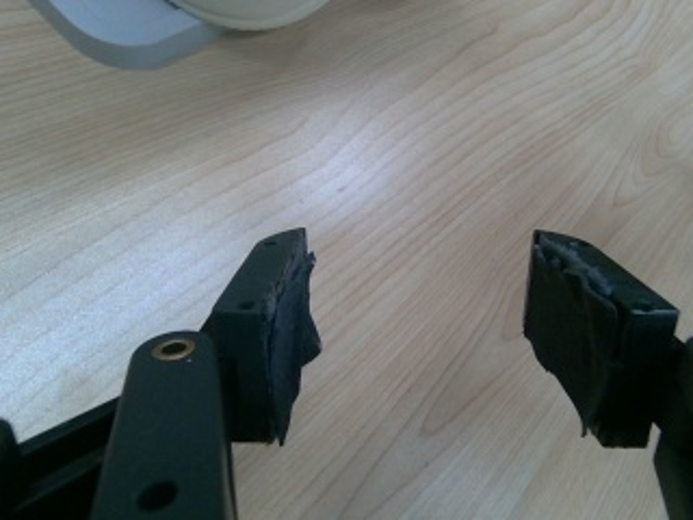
Range to pixel (583, 66)?
Answer: I'd estimate 12.1 inches.
Tell me how far it is between pixel (406, 152) and pixel (548, 109).
Answer: I'd say 4.6 inches.
From this vantage point, how far off is pixel (447, 414)?
Answer: Looks like 7.2 inches.
How far away from the viewer does pixel (390, 488) sit?
Answer: I'd estimate 6.5 inches.
Determine the distance from pixel (447, 414) to pixel (390, 488).
Answer: 1.4 inches or so.
Where along the depth axis is pixel (548, 109), counting from the camera?
Answer: Close to 10.9 inches.
